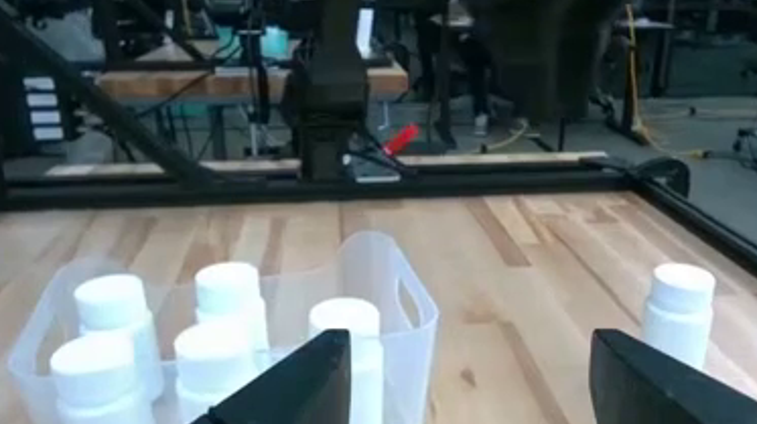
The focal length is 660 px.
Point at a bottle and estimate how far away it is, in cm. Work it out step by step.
Position in the image: (680, 299)
Edges: (644, 307), (712, 320)
Apparent size = √((712 - 644)² + (320 - 307)²) = 69 px
Real size ≈ 4.0 cm
Distance from the camera = focal length · real size / apparent size = 660 · 4.0 / 69 = 38.3 cm
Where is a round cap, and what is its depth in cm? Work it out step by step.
Position in the image: (108, 297)
Edges: (105, 276), (115, 328)
Apparent size = √((115 - 105)² + (328 - 276)²) = 53 px
Real size ≈ 2.5 cm
Distance from the camera = focal length · real size / apparent size = 660 · 2.5 / 53 = 31.1 cm
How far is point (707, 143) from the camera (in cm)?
452.5
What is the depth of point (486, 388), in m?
0.415
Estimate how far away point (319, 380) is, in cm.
8.4
